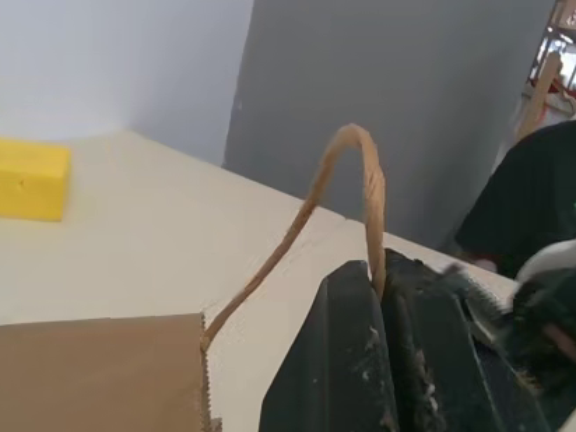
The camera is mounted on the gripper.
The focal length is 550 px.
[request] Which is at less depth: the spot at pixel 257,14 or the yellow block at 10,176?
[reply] the yellow block at 10,176
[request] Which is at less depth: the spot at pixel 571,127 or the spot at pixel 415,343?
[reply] the spot at pixel 415,343
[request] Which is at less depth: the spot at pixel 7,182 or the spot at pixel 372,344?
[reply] the spot at pixel 372,344
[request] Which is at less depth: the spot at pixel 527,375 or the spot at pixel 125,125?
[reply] the spot at pixel 527,375
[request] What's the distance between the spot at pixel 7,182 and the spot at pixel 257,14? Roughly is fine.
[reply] 60 centimeters
